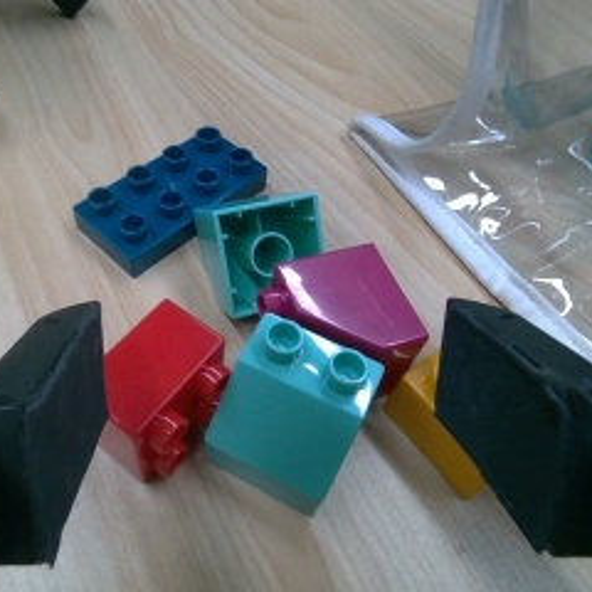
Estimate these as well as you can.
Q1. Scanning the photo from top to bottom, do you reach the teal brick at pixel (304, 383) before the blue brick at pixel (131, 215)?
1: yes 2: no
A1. 2

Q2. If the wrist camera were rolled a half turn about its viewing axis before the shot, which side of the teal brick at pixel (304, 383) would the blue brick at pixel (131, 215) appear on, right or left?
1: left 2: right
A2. 2

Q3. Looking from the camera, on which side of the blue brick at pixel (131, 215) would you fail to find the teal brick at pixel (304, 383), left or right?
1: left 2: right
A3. 1

